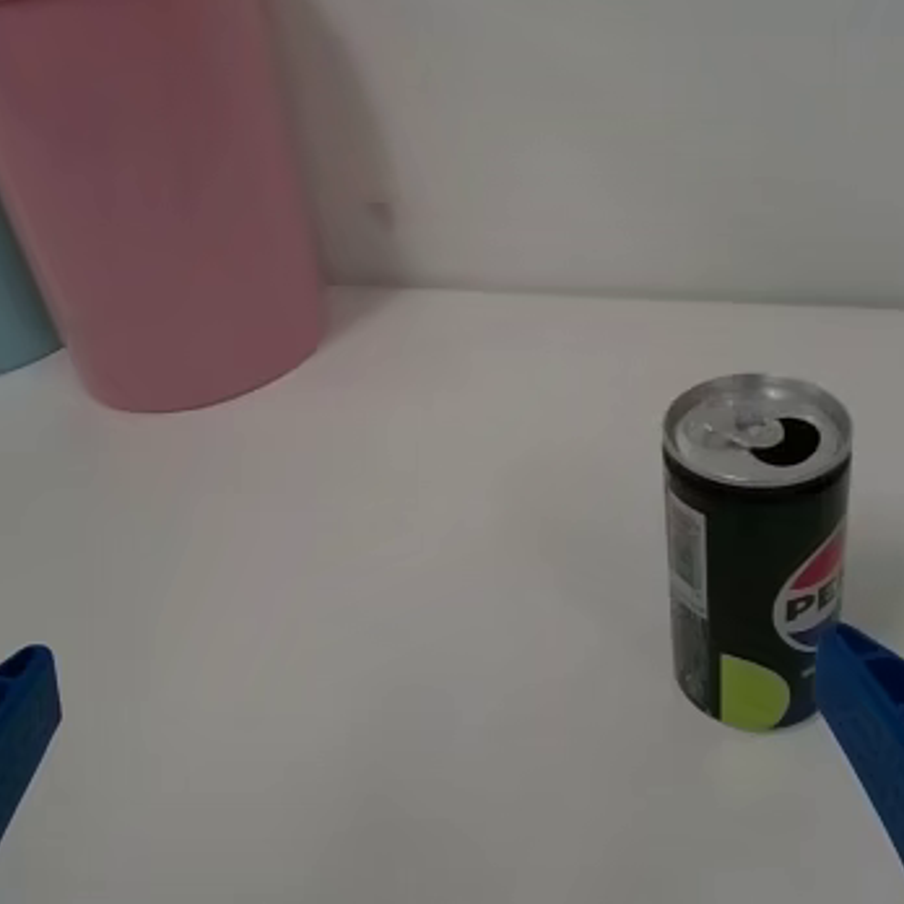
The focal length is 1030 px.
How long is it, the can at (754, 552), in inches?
approximately 4.4 in
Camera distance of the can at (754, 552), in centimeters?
approximately 28.1 cm
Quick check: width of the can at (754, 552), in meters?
approximately 0.049 m
